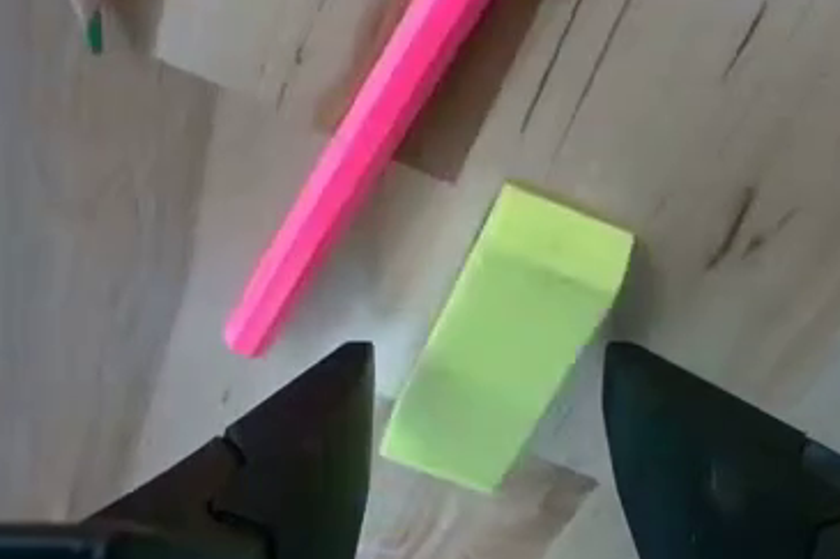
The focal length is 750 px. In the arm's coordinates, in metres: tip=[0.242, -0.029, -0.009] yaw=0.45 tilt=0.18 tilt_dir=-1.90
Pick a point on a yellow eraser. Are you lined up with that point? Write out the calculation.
Yellow eraser: pixel (507, 337)
Spot straight below the gripper: (502, 377)
Gap right in the picture ≈ 0.000 m
Gap up in the picture ≈ 0.008 m
Picture right, in the arm's axes = (cos(yaw), sin(yaw)) = (cos(0.45), sin(0.45)) = (0.900, 0.435)
Picture up, in the arm's axes = (-sin(yaw), cos(yaw)) = (-0.435, 0.900)
Move = gap right * picture right + gap up * picture up = 0.000 * (0.900, 0.435) + 0.008 * (-0.435, 0.900) = (-0.003, 0.007) m
Goal = tip + move = (0.242, -0.029) + (-0.003, 0.007) = (0.239, -0.022) m
Length of the move = sqrt((-0.003)^2 + 0.007^2) = 0.008 m
Lined up (within 0.02 m)? 0.008 < 0.02, so yes
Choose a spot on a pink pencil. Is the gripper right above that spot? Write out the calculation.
Pink pencil: pixel (408, 72)
Spot straight below the gripper: (502, 377)
Gap right in the picture ≈ -0.014 m
Gap up in the picture ≈ 0.045 m
Picture right, in the arm's axes = (cos(yaw), sin(yaw)) = (cos(0.45), sin(0.45)) = (0.900, 0.435)
Picture up, in the arm's axes = (-sin(yaw), cos(yaw)) = (-0.435, 0.900)
Move = gap right * picture right + gap up * picture up = -0.014 * (0.900, 0.435) + 0.045 * (-0.435, 0.900) = (-0.032, 0.034) m
Goal = tip + move = (0.242, -0.029) + (-0.032, 0.034) = (0.210, 0.005) m
Length of the move = sqrt((-0.032)^2 + 0.034^2) = 0.047 m
Lined up (within 0.02 m)? 0.047 >= 0.02, so no
